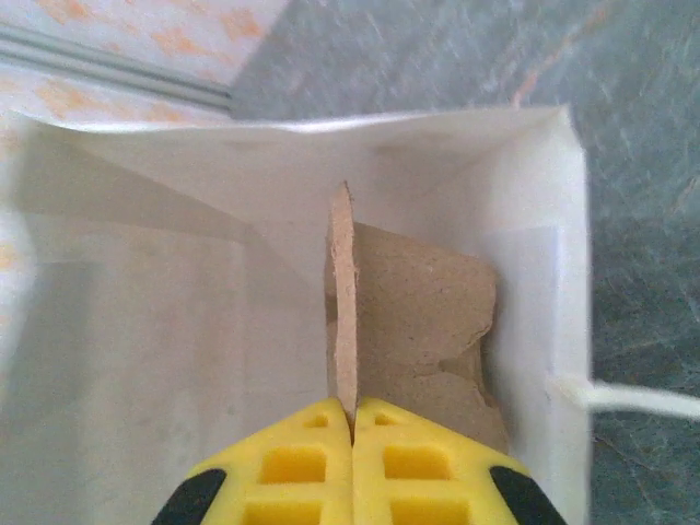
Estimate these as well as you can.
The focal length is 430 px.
distance camera to the surface at <608, 51> (cm): 22
distance camera to the surface at <639, 196> (cm): 20
distance camera to the brown pulp carrier @ <421, 316> (cm): 9
distance camera to the surface at <406, 62> (cm): 34
distance camera to the surface at <106, 85> (cm): 58
